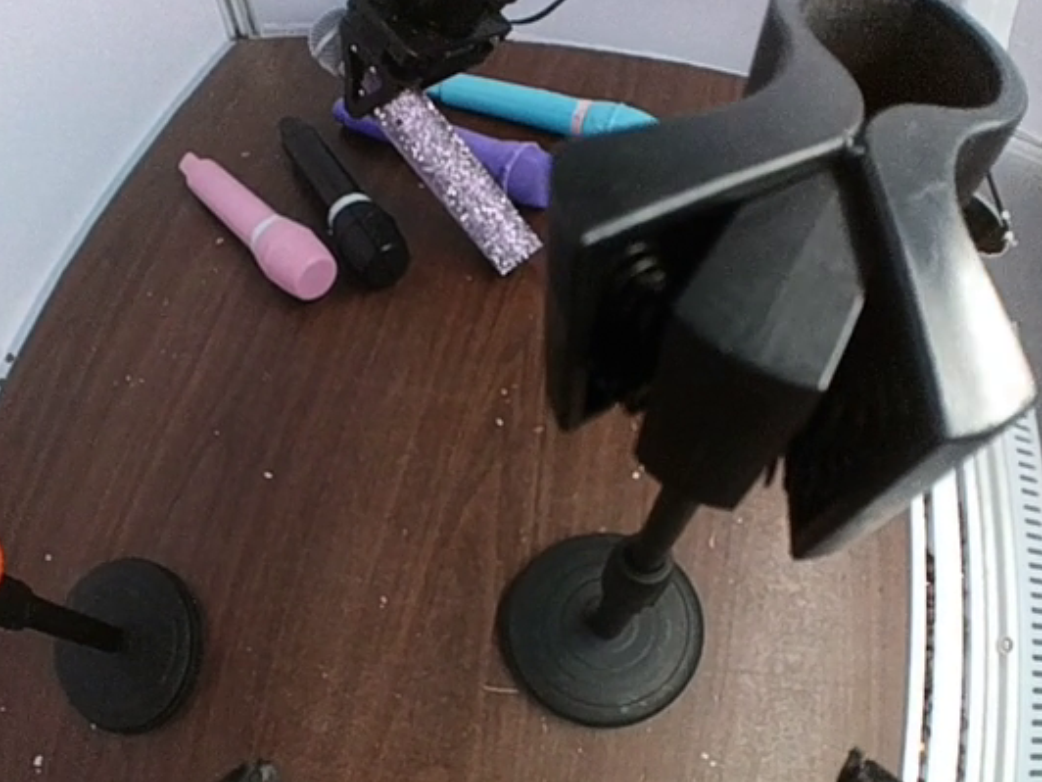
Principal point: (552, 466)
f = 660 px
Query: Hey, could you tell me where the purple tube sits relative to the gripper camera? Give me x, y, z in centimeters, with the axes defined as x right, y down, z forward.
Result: (-2.4, -22.0, 45.3)
